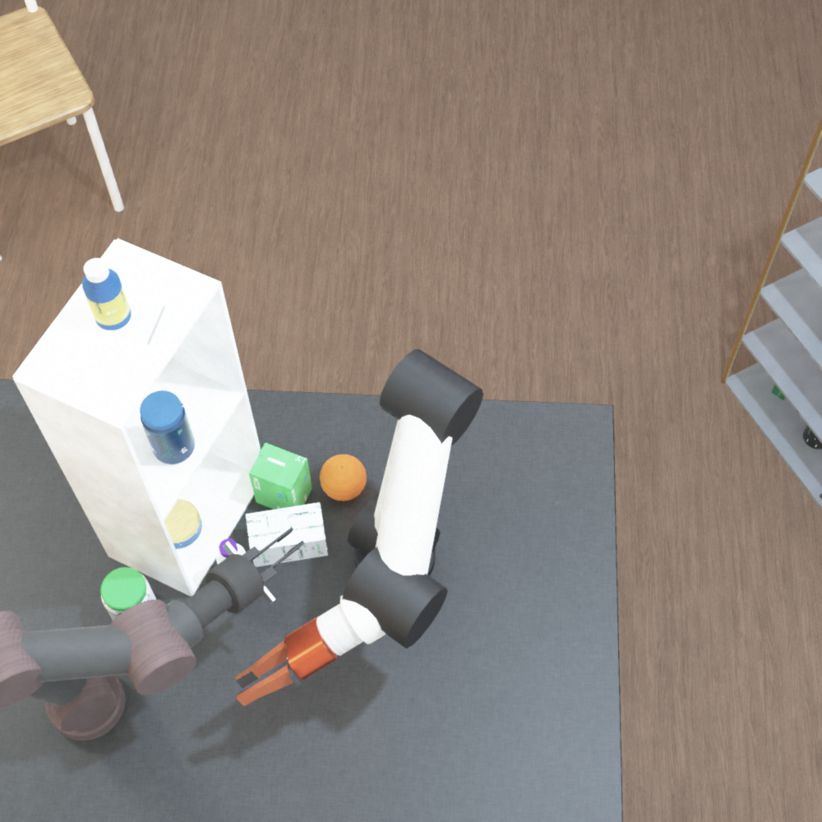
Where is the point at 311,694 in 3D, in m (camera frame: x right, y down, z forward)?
(-0.165, 0.473, 2.213)

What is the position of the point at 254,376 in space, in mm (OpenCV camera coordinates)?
(-427, -93, 3617)

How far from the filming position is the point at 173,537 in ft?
7.58

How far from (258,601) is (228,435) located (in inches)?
11.54

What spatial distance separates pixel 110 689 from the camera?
83.51 inches

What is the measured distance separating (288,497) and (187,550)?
0.680 feet

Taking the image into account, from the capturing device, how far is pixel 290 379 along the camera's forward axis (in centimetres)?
361.2

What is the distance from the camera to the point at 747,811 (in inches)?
119.62

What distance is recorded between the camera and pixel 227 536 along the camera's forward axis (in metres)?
2.35

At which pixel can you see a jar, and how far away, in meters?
(167, 427), 1.973 meters

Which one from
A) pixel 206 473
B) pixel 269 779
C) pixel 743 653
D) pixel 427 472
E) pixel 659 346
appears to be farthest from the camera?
pixel 659 346

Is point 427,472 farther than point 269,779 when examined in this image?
No

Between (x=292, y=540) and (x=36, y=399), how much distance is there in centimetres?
59.5

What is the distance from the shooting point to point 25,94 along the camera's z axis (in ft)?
11.52

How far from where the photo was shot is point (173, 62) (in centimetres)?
418.3

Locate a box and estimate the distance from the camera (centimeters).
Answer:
[279, 523], 228.7 centimeters

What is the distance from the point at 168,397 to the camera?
1.99 m

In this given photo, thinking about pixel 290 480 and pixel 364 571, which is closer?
pixel 364 571

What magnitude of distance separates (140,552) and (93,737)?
0.31 metres
